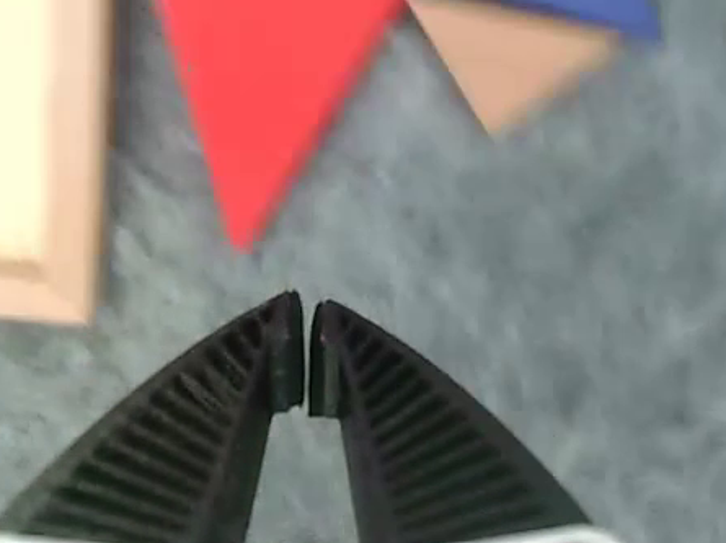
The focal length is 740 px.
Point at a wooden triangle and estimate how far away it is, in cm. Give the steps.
Pixel: (513, 59)
Edge pixels: (488, 128), (514, 9)
Size in the image = √((514 − 488)² + (128 − 9)²) = 122 px
Real size ≈ 2.8 cm
Depth = focal length × real size / size in the image = 740 × 2.8 / 122 = 17.0 cm
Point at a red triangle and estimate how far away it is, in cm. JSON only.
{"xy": [276, 5], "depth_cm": 16.0}
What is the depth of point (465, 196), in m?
0.18
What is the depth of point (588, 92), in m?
0.18
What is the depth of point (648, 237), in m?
0.19
